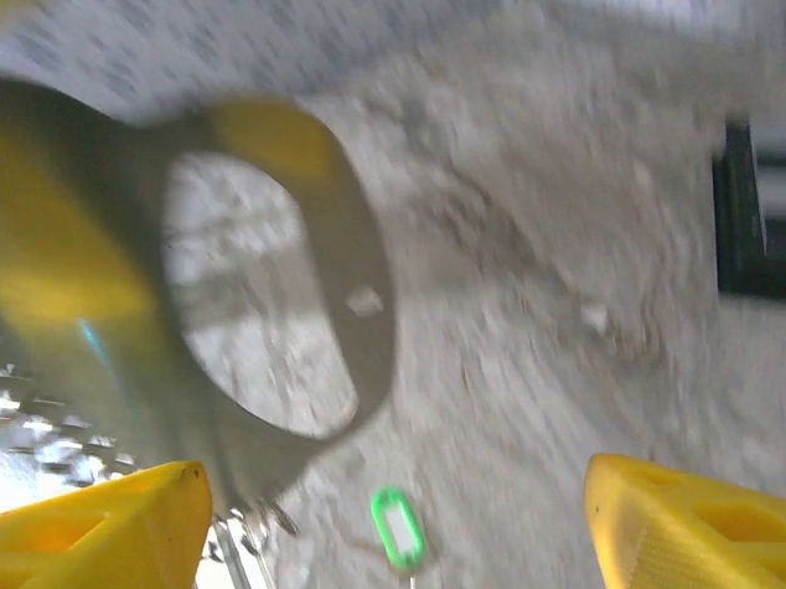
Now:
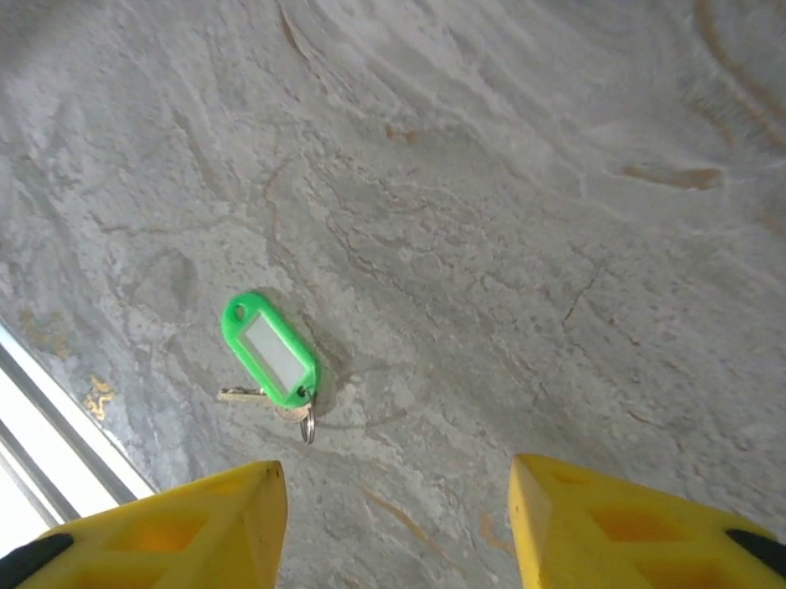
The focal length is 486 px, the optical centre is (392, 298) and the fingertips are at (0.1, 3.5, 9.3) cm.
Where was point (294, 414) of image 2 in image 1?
[398, 571]
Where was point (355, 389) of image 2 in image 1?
[440, 570]
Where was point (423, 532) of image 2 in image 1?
out of view
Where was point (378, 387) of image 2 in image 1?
[455, 572]
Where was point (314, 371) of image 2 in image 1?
[420, 548]
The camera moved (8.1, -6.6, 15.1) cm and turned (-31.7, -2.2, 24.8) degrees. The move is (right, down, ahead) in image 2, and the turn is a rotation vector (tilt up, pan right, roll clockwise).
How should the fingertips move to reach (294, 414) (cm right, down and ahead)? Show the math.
In image 1: (398, 571)
Lens distortion: small
Without the rotation = (398, 571) rotated by (31.7, 2.2, -24.8) degrees = (461, 258)
Disparity in x = 461 - 294 = 167 px
Pixels from centre = 461 - 392 = 69 px
Depth = (focal length · move right - pixels from centre · move ahead) / disparity = (486 · 8.1 - 69 · 15.1) / 167 = (3936.6 - 1041.9) / 167 = 2894.7 / 167 = 17.3 cm
Right of the camera = (x - centre x) · depth / focal length = (294 - 392) · 17.3 / 486 = -3.5 cm
Down from the camera = (y - centre y) · depth / focal length = (414 - 298) · 17.3 / 486 = 4.1 cm
From the fingertips = (right, down, depth) - fingertips = (-3.5, 4.1, 17.3) - (0.1, 3.5, 9.3) = (-3.6, 0.6, 8.0) cm
Would the fingertips close on that exact spot? no
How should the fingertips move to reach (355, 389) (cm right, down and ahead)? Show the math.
In image 1: (440, 570)
Lens distortion: small
Without the rotation = (440, 570) rotated by (31.7, 2.2, -24.8) degrees = (496, 242)
Disparity in y = 242 - 389 = -147 px
Pixels from centre = 242 - 298 = -56 px
Depth = (focal length · move down - pixels from centre · move ahead) / disparity = (486 · (-6.6) - (-56) · 15.1) / (-147) = (-3207.6 - (-845.6)) / (-147) = -2362 / (-147) = 16.1 cm
Right of the camera = (x - centre x) · depth / focal length = (355 - 392) · 16.1 / 486 = -1.2 cm
Down from the camera = (y - centre y) · depth / focal length = (389 - 298) · 16.1 / 486 = 3.0 cm
From the fingertips = (right, down, depth) - fingertips = (-1.2, 3.0, 16.1) - (0.1, 3.5, 9.3) = (-1.3, -0.5, 6.8) cm
Would the fingertips close on that exact spot? no
